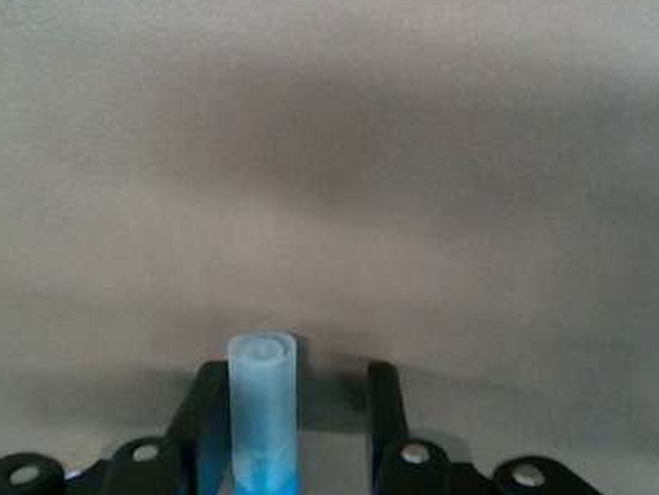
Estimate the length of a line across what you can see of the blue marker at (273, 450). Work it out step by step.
Real size: about 1.5 cm
Edge pixels: (233, 451), (298, 450)
Apparent size = sqrt((298 - 233)^2 + (451 - 450)^2) = 65 px
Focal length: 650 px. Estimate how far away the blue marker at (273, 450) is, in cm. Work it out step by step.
Depth = focal length * real size / apparent size = 650 * 1.5 / 65 = 15.0 cm
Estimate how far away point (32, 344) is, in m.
0.153
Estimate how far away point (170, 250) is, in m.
0.147
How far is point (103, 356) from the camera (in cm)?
15.4
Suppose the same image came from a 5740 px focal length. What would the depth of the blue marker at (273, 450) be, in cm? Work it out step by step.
Depth = focal length * real size / apparent size = 5740 * 1.5 / 65 = 132.5 cm
